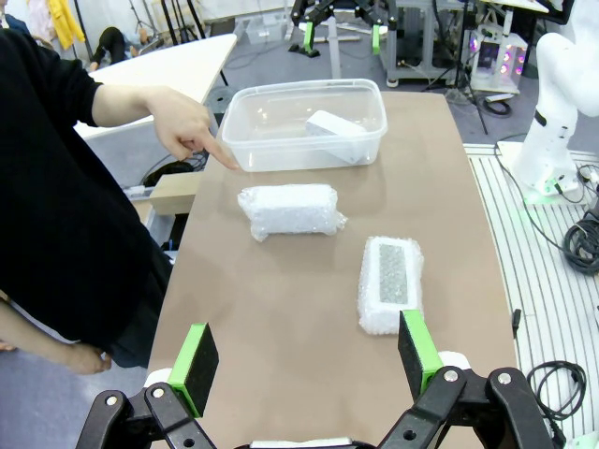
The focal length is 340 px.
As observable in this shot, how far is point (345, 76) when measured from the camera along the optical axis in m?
2.582

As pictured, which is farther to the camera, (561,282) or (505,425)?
(561,282)

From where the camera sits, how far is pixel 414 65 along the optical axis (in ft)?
7.618

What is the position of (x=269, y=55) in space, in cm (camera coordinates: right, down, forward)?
(-33.2, -167.8, 297.1)

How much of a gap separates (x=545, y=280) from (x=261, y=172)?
27.37 inches

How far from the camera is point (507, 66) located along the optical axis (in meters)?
2.205

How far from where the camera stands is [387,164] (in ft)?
2.308

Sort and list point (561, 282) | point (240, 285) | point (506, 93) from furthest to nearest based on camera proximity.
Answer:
1. point (506, 93)
2. point (561, 282)
3. point (240, 285)

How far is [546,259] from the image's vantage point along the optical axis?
0.670m

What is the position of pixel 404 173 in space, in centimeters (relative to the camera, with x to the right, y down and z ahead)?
(21.1, -11.8, 68.2)

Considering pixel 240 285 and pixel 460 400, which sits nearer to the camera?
pixel 460 400

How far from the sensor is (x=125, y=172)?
2213mm

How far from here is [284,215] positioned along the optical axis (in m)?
0.575

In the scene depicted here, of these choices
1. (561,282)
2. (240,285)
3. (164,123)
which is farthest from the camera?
(561,282)

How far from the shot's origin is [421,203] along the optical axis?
635 mm

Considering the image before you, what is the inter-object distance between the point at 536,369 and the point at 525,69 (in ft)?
10.378

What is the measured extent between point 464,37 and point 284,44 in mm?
1792

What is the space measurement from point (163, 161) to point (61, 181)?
1876 millimetres

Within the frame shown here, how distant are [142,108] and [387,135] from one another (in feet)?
1.741

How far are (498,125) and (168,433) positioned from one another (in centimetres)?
255.8

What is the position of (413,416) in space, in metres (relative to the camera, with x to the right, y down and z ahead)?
(0.030, 0.051, 0.079)

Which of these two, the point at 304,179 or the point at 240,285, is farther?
the point at 304,179

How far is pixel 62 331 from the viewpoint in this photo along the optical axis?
0.552 metres
